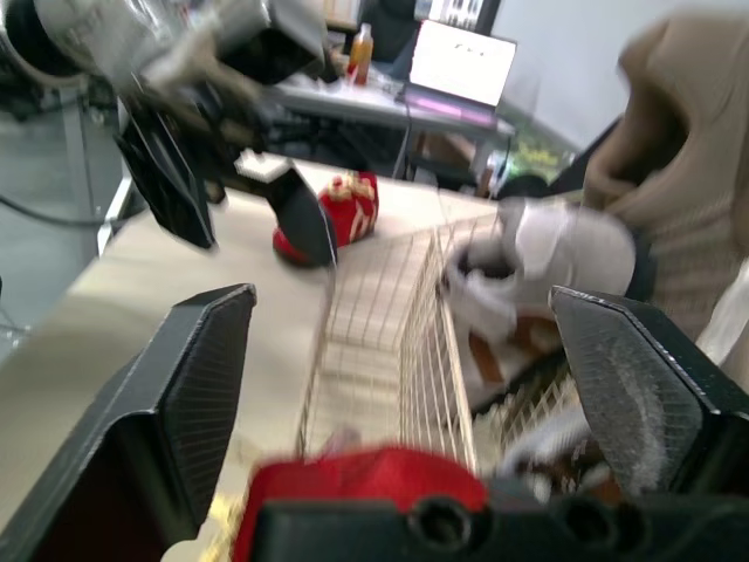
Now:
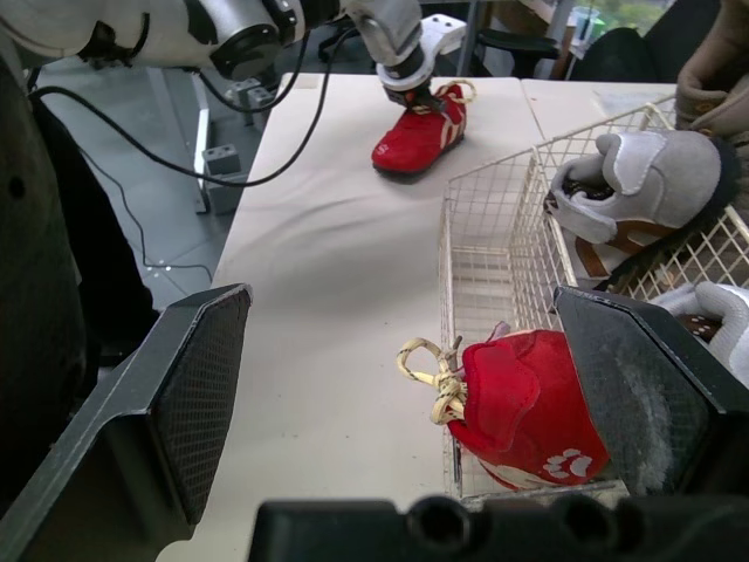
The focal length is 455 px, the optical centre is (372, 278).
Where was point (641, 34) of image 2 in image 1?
[548, 183]
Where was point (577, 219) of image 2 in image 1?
[471, 305]
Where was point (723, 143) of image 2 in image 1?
[636, 234]
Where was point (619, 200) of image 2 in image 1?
[521, 288]
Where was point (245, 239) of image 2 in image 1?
[84, 294]
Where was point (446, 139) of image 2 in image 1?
[355, 230]
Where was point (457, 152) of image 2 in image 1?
[363, 244]
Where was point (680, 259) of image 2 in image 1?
hidden
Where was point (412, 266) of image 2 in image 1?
[285, 354]
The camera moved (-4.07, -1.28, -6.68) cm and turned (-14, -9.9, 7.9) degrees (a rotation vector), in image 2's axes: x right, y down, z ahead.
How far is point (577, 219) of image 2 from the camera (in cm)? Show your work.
Same point in image 1: (471, 305)
Lens distortion: small
Corrected for the turn = (471, 305) rotated by (14, 9.9, -7.9) degrees = (556, 170)
Parallax in y = 170 - 219 = -49 px
Pixels from centre = 170 - 278 = -108 px
Depth = (focal length * move down - pixels from centre * move ahead) / parallax = (455 * (-1.28) - (-108) * (-6.68)) / (-49) = (-582.4 - 721.44) / (-49) = -1303.84 / (-49) = 26.6 cm
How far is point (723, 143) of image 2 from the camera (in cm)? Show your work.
Same point in image 1: (636, 234)
Lens distortion: too large to triangulate
Depth by eye ~ 23.1 cm
